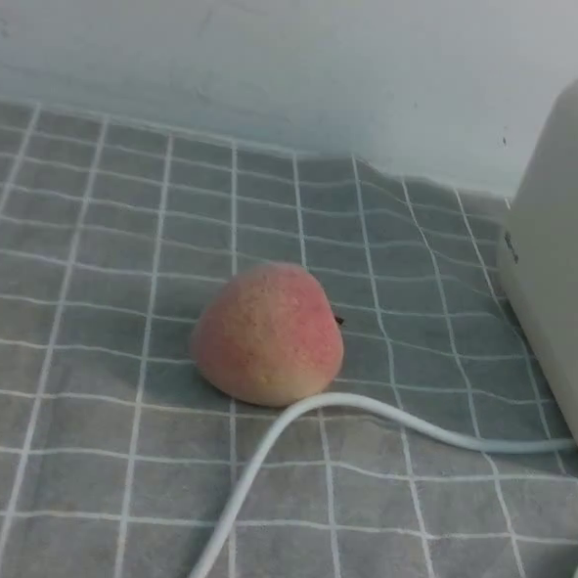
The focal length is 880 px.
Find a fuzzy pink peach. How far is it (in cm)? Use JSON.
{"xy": [264, 343], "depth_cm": 43.6}
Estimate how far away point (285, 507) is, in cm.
42.1
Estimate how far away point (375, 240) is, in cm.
64.6
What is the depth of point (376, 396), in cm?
50.5
